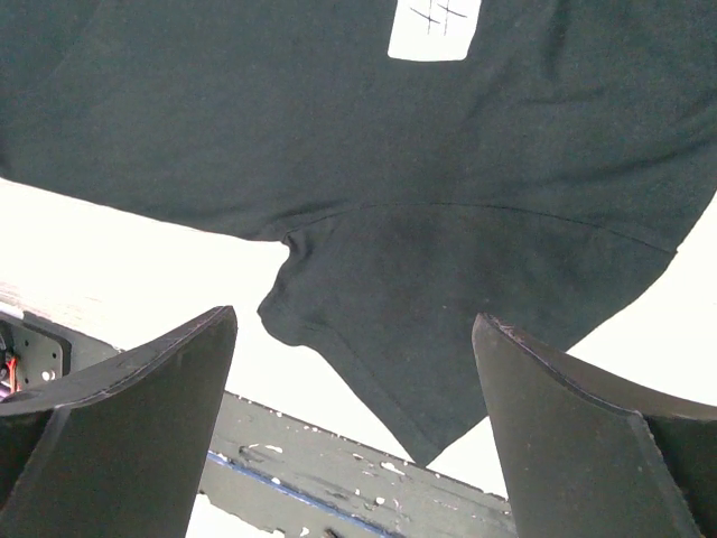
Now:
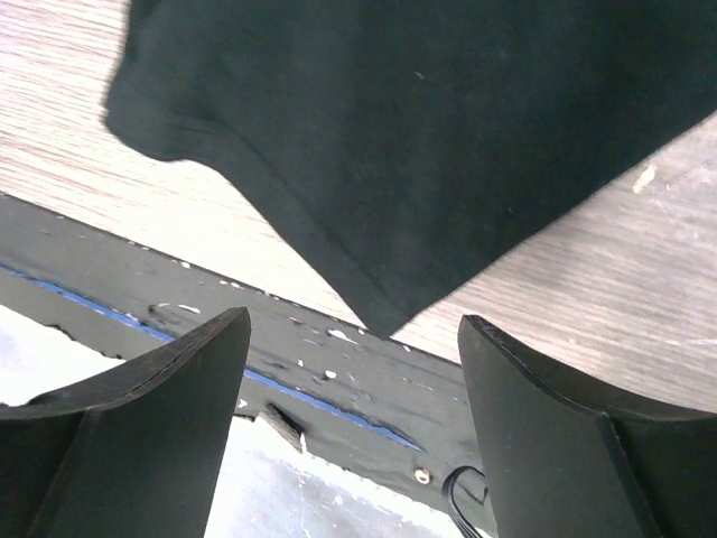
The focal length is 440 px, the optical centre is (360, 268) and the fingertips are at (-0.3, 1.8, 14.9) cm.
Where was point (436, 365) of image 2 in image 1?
[459, 489]
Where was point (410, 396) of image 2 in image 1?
[440, 516]
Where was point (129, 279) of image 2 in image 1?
[229, 425]
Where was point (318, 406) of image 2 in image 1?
[368, 529]
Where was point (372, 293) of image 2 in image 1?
[415, 433]
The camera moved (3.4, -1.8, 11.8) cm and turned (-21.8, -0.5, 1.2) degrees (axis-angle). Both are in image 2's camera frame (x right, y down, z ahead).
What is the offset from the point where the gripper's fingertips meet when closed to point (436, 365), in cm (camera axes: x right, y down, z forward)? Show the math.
In image 1: (459, 489)
Lens distortion: small
Without the rotation = (459, 489) rotated by (21.8, 0.5, -1.2) degrees = (455, 304)
Disparity in y = 304 - 365 = -61 px
Pixels from centre = 304 - 268 = 36 px
Depth = (focal length × move down - pixels from centre × move ahead) / disparity = (440 × (-1.8) - 36 × 11.8) / (-61) = (-792 - 424.8) / (-61) = -1216.8 / (-61) = 19.9 cm
Right of the camera = (x - centre x) × depth / focal length = (436 - 360) × 19.9 / 440 = 3.4 cm
Down from the camera = (y - centre y) × depth / focal length = (365 - 268) × 19.9 / 440 = 4.4 cm
From the fingertips = (right, down, depth) - fingertips = (3.4, 4.4, 19.9) - (-0.3, 1.8, 14.9) = (3.7, 2.6, 5.0) cm
Between the fingers? no
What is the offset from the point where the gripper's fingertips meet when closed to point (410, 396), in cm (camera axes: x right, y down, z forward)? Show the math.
In image 1: (440, 516)
Lens distortion: small
Without the rotation = (440, 516) rotated by (21.8, 0.5, -1.2) degrees = (437, 325)
Disparity in y = 325 - 396 = -71 px
Pixels from centre = 325 - 268 = 57 px
Depth = (focal length × move down - pixels from centre × move ahead) / disparity = (440 × (-1.8) - 57 × 11.8) / (-71) = (-792 - 672.6) / (-71) = -1464.6 / (-71) = 20.6 cm
Right of the camera = (x - centre x) × depth / focal length = (410 - 360) × 20.6 / 440 = 2.3 cm
Down from the camera = (y - centre y) × depth / focal length = (396 - 268) × 20.6 / 440 = 6.0 cm
From the fingertips = (right, down, depth) - fingertips = (2.3, 6.0, 20.6) - (-0.3, 1.8, 14.9) = (2.6, 4.2, 5.7) cm
Between the fingers? no
